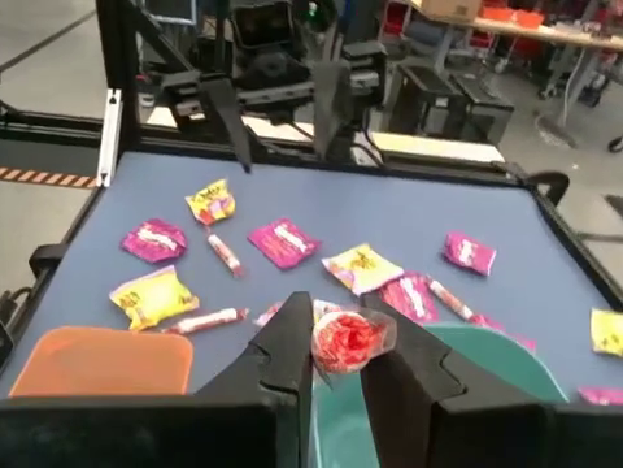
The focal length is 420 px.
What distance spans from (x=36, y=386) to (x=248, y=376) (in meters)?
0.357

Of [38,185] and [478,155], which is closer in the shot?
[478,155]

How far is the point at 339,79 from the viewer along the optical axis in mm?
326

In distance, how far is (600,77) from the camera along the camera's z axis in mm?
3881

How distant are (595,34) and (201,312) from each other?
362.7 cm

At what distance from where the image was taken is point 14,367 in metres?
0.382

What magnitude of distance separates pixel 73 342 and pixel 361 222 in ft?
1.365

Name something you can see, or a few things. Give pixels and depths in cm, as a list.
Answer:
- pink stick candy (344, 339): 7.8 cm

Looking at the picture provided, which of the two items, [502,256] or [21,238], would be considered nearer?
[502,256]

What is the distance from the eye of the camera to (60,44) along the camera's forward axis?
10.774 feet

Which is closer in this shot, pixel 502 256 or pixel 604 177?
pixel 502 256

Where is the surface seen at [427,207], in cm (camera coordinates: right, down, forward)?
(19.2, -4.4, 70.2)

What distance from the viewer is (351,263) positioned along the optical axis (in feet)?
1.813

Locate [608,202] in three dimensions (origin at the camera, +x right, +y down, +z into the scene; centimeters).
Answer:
(184.1, -19.8, 262.4)

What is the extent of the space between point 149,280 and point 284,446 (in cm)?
46.5

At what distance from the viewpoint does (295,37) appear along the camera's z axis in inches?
13.27

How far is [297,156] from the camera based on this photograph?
2.417 feet

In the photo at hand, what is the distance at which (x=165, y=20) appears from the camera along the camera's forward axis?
234.0 centimetres
